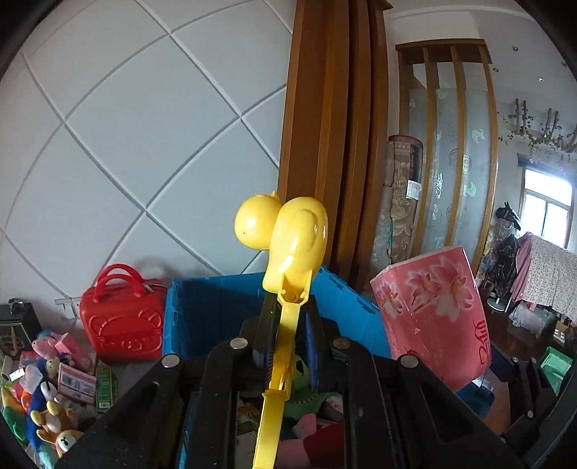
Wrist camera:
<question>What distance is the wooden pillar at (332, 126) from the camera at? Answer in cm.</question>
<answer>65.7 cm</answer>
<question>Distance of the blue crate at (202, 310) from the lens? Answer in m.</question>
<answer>0.516 m</answer>
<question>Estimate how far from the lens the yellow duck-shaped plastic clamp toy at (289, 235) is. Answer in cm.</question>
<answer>10.3 cm</answer>
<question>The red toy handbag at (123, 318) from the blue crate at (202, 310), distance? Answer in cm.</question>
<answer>23.1 cm</answer>
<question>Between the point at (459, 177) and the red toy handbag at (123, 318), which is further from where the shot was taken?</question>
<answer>the point at (459, 177)</answer>
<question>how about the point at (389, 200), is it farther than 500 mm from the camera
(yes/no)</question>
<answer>yes</answer>
